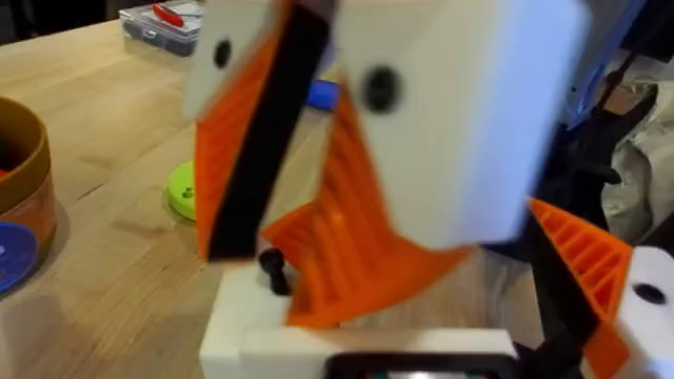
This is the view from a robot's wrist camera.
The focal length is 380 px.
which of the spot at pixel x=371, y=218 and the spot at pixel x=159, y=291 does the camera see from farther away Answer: spot at pixel x=159, y=291
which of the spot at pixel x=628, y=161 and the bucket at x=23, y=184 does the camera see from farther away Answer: spot at pixel x=628, y=161
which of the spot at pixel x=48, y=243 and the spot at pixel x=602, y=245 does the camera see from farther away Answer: spot at pixel x=48, y=243
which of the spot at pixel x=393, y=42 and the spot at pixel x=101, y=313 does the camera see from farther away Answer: spot at pixel x=101, y=313
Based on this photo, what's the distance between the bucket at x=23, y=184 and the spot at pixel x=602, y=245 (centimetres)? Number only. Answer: 30.3
